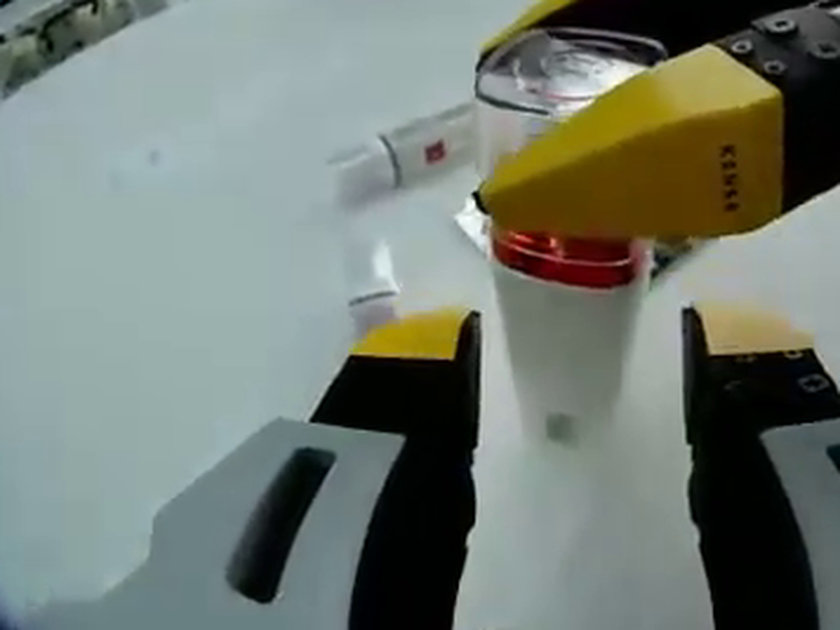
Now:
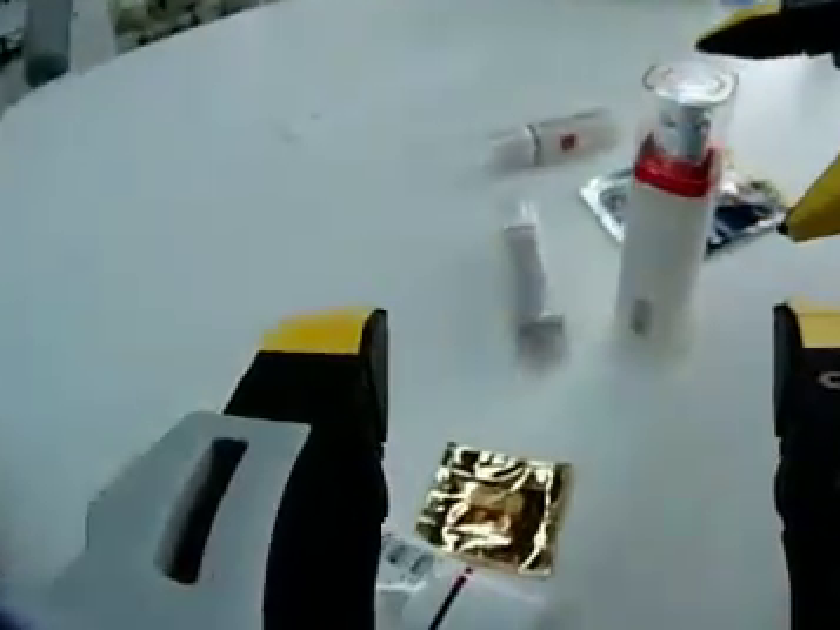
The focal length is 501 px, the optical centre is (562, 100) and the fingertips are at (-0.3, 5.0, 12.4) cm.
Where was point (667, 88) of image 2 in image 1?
[512, 76]
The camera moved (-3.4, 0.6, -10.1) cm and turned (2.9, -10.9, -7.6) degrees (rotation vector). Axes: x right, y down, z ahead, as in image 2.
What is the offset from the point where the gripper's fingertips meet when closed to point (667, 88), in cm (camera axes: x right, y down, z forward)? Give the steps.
In image 1: (512, 76)
Lens distortion: small
Corrected for the turn = (512, 76) rotated by (-2.9, 10.9, 7.6) degrees = (609, 101)
Disparity in x = 609 − 667 = -58 px
Pixels from centre = 609 − 562 = 47 px
Depth = (focal length × move right − pixels from centre × move ahead) ÷ disparity = (501 × (-3.4) − 47 × (-10.1)) ÷ (-58) = (-1703.4 − (-474.7)) ÷ (-58) = -1228.7 ÷ (-58) = 21.2 cm
Right of the camera = (x − centre x) × depth ÷ focal length = (667 − 562) × 21.2 ÷ 501 = 4.4 cm
Down from the camera = (y − centre y) × depth ÷ focal length = (88 − 100) × 21.2 ÷ 501 = -0.5 cm
From the fingertips = (right, down, depth) − fingertips = (4.4, -0.5, 21.2) − (-0.3, 5.0, 12.4) = (4.7, -5.5, 8.8) cm
Between the fingers? no
